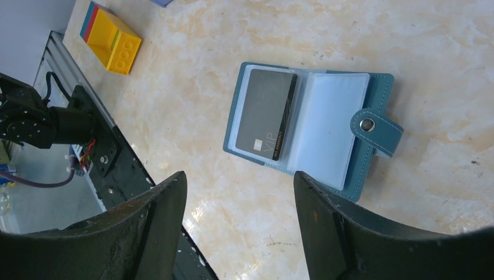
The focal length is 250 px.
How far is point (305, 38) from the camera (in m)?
0.248
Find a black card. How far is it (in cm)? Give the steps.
Location: (268, 114)
Opposite edges: (255, 154), (274, 71)
Size in the image = √((274 - 255)² + (154 - 71)²) = 85 px
Real size ≈ 8.5 cm
Distance = focal length × real size / size in the image = 250 × 8.5 / 85 = 25.0 cm
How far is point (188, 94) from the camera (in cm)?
33.5
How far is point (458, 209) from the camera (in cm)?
18.1
